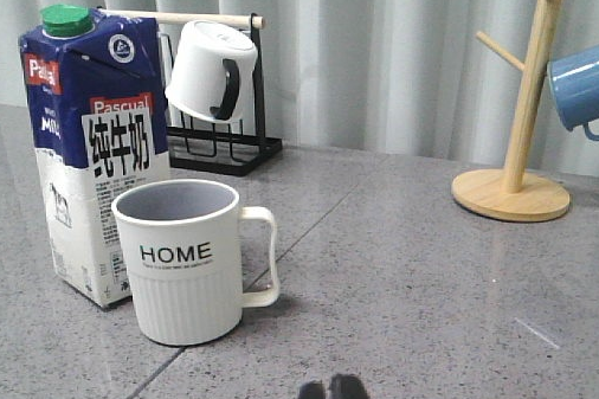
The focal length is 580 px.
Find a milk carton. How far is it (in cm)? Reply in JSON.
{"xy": [90, 63], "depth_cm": 37.3}
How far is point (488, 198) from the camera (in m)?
0.627
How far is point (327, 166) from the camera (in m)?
0.763
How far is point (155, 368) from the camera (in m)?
0.386
